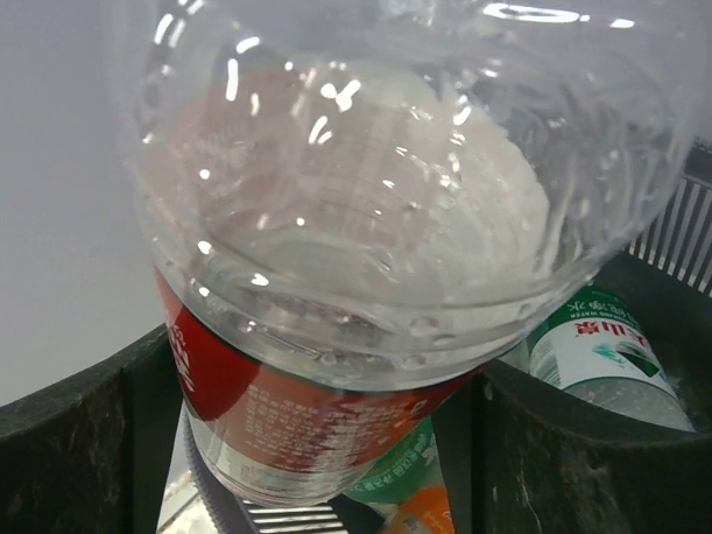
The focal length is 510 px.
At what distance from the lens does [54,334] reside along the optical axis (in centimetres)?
36.0

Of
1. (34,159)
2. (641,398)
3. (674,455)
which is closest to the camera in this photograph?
(674,455)

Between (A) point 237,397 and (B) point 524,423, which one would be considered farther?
(A) point 237,397

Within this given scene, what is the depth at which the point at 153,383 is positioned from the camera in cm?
11.4

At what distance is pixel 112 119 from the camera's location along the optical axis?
11.63 inches

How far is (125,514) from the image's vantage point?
0.323 feet

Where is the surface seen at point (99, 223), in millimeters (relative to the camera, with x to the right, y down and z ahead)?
(-173, -29, 330)

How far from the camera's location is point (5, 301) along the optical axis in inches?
12.68

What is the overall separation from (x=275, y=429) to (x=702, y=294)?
25.6 cm

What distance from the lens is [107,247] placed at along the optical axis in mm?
345

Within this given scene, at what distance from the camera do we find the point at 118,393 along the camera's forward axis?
9.6 centimetres

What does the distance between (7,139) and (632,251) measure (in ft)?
1.167

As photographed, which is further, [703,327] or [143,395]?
[703,327]

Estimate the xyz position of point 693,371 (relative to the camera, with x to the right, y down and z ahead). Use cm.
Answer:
(20.2, 6.3, 31.2)

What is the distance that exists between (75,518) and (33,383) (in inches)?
14.30

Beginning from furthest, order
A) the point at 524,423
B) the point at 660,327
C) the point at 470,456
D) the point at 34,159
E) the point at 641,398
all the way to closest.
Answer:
the point at 660,327 → the point at 34,159 → the point at 641,398 → the point at 470,456 → the point at 524,423

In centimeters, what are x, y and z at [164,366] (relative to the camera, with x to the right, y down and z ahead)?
(-4.8, 2.5, 12.4)

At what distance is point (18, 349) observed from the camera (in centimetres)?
34.9

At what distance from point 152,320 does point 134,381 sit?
32.9cm

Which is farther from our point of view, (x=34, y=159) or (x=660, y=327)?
(x=660, y=327)

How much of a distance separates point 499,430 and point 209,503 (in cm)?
17.8

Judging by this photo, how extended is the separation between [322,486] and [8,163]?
0.264 metres

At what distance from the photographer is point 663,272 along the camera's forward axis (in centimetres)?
28.4
